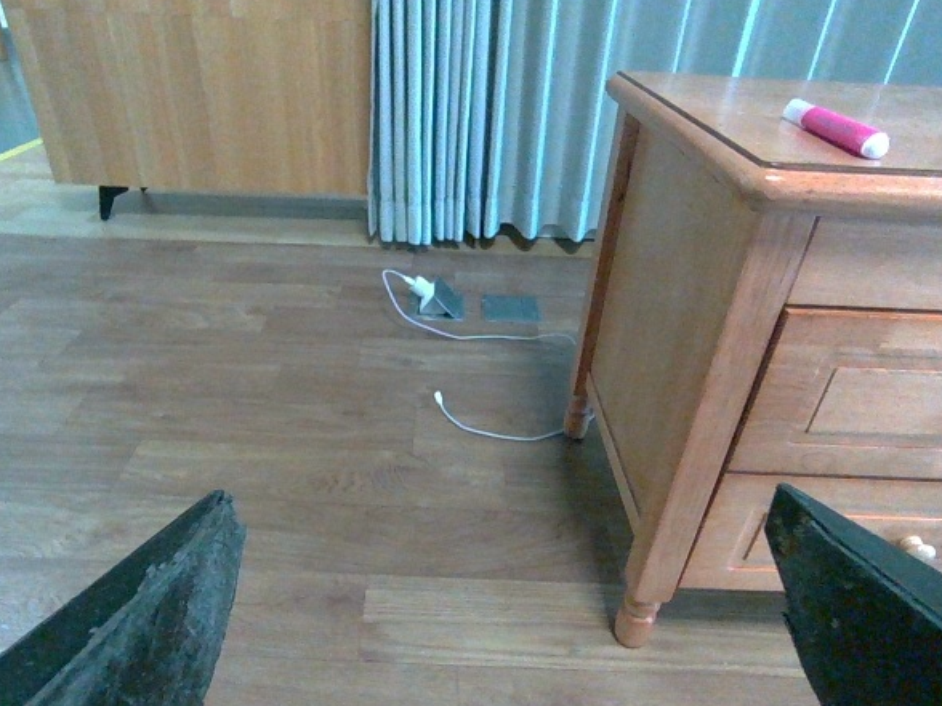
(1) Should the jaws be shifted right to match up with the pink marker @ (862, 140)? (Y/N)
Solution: Y
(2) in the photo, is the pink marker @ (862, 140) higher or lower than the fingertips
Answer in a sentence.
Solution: The pink marker @ (862, 140) is higher in the photo.
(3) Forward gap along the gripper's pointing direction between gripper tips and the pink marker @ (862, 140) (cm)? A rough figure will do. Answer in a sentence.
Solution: The pink marker @ (862, 140) lies ahead of the gripper tips, along the gripper axis, by 35 cm.
